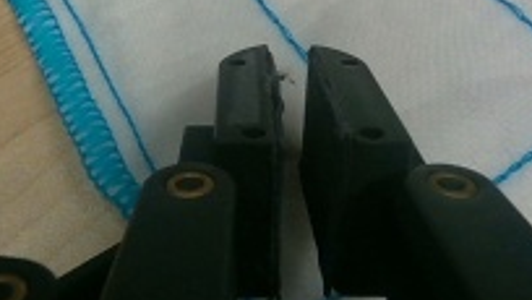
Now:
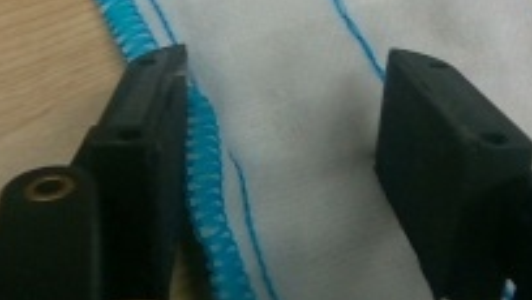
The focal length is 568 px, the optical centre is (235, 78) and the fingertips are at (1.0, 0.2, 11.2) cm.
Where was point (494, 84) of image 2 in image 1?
[375, 6]
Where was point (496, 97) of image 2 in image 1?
[379, 20]
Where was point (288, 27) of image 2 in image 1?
out of view
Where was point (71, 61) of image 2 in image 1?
out of view
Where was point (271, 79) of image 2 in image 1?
[166, 38]
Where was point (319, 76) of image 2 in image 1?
[211, 28]
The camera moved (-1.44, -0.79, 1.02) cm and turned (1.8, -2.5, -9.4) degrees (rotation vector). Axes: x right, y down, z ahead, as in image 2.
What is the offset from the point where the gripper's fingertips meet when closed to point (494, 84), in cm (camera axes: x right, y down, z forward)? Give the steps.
Same point in image 1: (375, 6)
Lens distortion: small
Without the rotation = (375, 6) rotated by (-1.8, 2.5, 9.4) degrees = (410, 49)
Shift in x = 410 - 494 = -84 px
Pixels from centre = 410 - 235 = 175 px
Depth = (focal length * move right - pixels from centre * move ahead) / shift = (568 * (-1.44) - 175 * 1.02) / (-84) = (-817.92 - 178.5) / (-84) = -996.42 / (-84) = 11.9 cm
Right of the camera = (x - centre x) * depth / focal length = (494 - 235) * 11.9 / 568 = 5.4 cm
Down from the camera = (y - centre y) * depth / focal length = (84 - 78) * 11.9 / 568 = 0.1 cm
Offset = (right, down, depth) - fingertips = (5.4, 0.1, 11.9) - (1.0, 0.2, 11.2) = (4.4, -0.1, 0.7) cm
Is that point where the fingertips would close? maybe
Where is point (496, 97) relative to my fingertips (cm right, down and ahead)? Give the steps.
Same point in image 1: (379, 20)
Lens distortion: small
Without the rotation = (379, 20) rotated by (-1.8, 2.5, 9.4) degrees = (411, 64)
Shift in x = 411 - 496 = -85 px
Pixels from centre = 411 - 235 = 176 px
Depth = (focal length * move right - pixels from centre * move ahead) / shift = (568 * (-1.44) - 176 * 1.02) / (-85) = (-817.92 - 179.52) / (-85) = -997.44 / (-85) = 11.7 cm
Right of the camera = (x - centre x) * depth / focal length = (496 - 235) * 11.7 / 568 = 5.4 cm
Down from the camera = (y - centre y) * depth / focal length = (97 - 78) * 11.7 / 568 = 0.4 cm
Offset = (right, down, depth) - fingertips = (5.4, 0.4, 11.7) - (1.0, 0.2, 11.2) = (4.4, 0.2, 0.5) cm
Is that point where the fingertips would close? maybe
